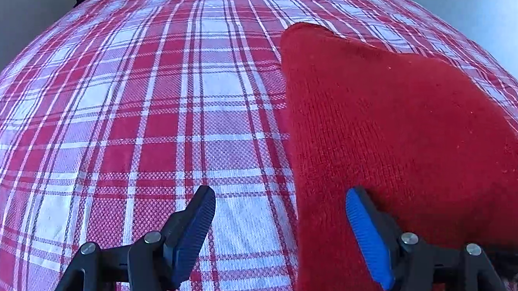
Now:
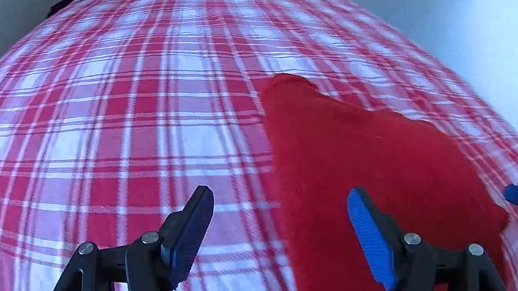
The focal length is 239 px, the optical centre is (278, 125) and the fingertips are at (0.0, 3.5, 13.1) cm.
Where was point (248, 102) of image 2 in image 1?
[269, 54]
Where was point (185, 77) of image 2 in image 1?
[209, 36]
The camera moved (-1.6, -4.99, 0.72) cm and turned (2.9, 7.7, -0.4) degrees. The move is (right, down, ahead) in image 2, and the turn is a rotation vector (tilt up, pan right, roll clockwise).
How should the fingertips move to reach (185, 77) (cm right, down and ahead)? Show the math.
Same point in image 1: (209, 36)
Lens distortion: too large to triangulate
Depth ≈ 31.7 cm
Right of the camera ≈ -13.2 cm
Down from the camera ≈ -6.9 cm
Offset = (right, down, depth) - fingertips = (-13.2, -6.9, 31.7) - (0.0, 3.5, 13.1) = (-13.2, -10.4, 18.6) cm
Between the fingers? no
